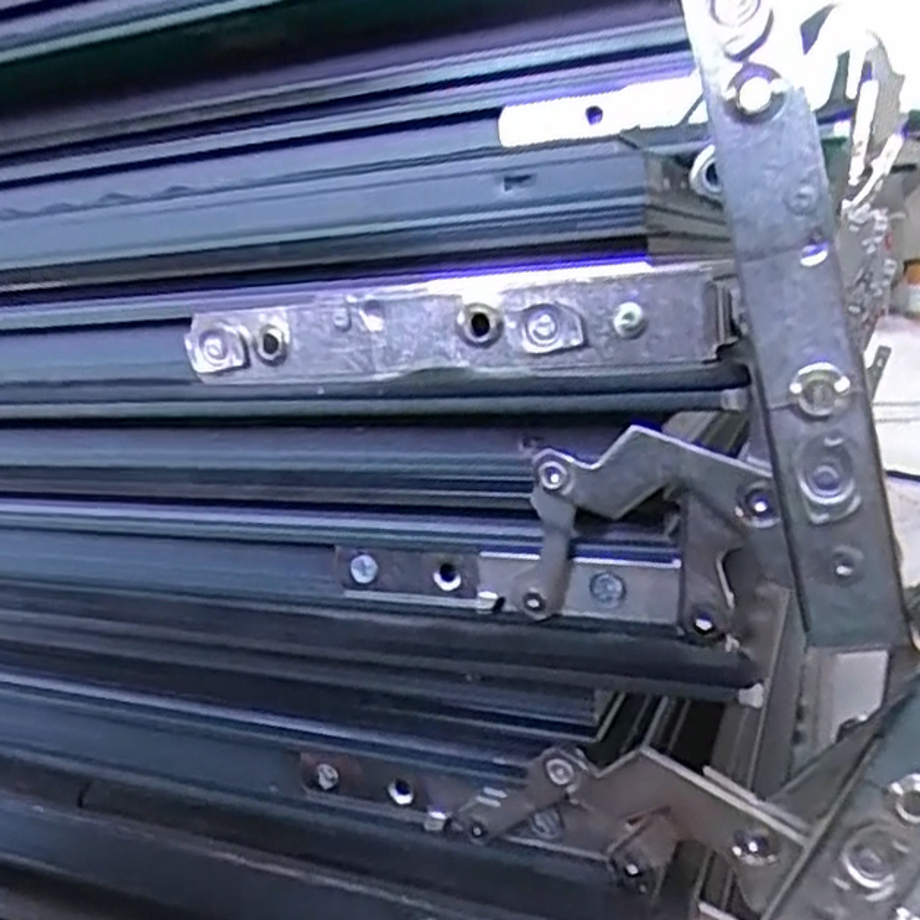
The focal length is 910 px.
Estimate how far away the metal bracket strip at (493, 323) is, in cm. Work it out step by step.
Opposite edges: (185, 343), (731, 309)
Actual span: about 13.7 cm
Span in the image = sqrt((731 - 185)^2 + (343 - 309)^2) = 547 px
Distance = focal length * actual span / span in the image = 910 * 13.7 / 547 = 22.8 cm
